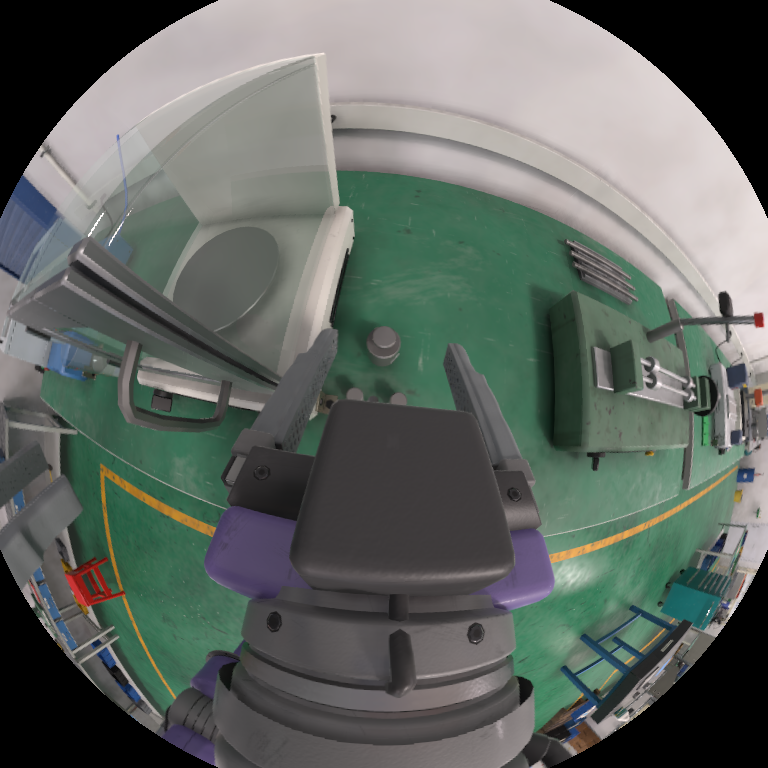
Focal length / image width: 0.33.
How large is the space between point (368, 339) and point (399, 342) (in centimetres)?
3.8

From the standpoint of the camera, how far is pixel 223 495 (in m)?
0.294

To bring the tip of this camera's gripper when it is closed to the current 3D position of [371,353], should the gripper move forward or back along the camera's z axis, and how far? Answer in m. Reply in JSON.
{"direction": "forward", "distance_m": 0.135}

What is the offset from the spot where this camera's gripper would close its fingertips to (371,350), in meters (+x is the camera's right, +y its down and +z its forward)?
(-0.020, -0.015, 0.133)

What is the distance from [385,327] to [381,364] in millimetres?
58

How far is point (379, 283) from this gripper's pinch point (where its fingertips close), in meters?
0.235

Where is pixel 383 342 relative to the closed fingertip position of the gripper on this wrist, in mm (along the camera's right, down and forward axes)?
(-6, -22, 117)

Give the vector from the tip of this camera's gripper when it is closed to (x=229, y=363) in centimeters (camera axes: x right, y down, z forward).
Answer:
(-9.6, 1.3, -3.9)

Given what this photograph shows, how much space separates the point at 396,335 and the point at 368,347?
0.038 metres

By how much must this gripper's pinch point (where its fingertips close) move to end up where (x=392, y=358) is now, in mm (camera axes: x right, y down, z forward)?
(5, -7, 147)

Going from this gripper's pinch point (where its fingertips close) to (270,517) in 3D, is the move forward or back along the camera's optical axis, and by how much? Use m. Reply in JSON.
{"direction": "back", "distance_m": 0.120}

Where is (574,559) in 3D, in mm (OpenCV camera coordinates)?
(1242, 1144, 1019)

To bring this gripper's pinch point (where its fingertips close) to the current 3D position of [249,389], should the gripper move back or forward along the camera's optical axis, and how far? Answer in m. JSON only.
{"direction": "forward", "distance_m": 0.051}

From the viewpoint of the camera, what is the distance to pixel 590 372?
0.890ft

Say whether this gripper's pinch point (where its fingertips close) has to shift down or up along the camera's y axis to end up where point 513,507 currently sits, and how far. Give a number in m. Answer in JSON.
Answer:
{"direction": "down", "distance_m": 0.057}

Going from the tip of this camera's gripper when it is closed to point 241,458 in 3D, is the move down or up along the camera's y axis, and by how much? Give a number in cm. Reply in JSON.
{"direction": "down", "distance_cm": 4.8}

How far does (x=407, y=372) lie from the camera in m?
0.340

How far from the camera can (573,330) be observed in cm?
30.0

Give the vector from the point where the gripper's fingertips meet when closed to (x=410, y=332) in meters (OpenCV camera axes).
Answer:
(0.032, -0.048, 0.184)

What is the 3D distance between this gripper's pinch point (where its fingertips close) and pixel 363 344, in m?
0.183
